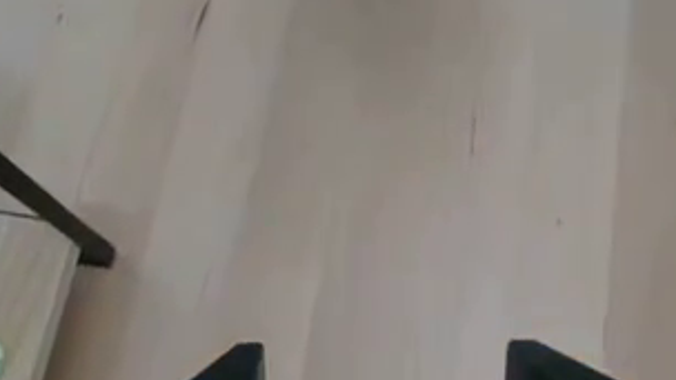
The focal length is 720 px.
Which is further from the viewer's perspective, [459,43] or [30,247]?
[459,43]

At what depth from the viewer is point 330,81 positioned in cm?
40.8

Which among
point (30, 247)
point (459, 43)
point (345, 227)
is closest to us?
point (30, 247)

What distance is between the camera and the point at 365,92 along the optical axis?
403 millimetres

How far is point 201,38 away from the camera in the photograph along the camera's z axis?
425 millimetres

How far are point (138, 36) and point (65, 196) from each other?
4.14 inches

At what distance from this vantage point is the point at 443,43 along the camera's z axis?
41.1 cm

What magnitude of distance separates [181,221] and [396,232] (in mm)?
114

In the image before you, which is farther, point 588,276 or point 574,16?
point 574,16

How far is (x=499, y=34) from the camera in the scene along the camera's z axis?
410 mm

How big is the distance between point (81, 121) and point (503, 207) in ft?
0.784

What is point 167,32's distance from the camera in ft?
1.408

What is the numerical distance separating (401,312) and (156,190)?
0.148 metres

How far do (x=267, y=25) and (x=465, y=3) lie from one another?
0.371 ft

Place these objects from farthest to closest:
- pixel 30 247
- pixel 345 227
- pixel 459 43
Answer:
pixel 459 43, pixel 345 227, pixel 30 247

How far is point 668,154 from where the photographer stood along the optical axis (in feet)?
1.232

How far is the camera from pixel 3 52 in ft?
1.424

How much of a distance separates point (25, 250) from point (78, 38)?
15.4 centimetres

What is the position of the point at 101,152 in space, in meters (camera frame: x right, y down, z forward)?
(-0.133, -0.021, 0.403)

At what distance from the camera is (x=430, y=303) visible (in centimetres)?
35.6

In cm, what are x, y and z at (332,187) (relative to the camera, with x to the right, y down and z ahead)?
(-0.3, -0.1, 38.4)

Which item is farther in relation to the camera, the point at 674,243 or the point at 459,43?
the point at 459,43

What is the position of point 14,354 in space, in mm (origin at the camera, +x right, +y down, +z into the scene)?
(-146, 74, 316)
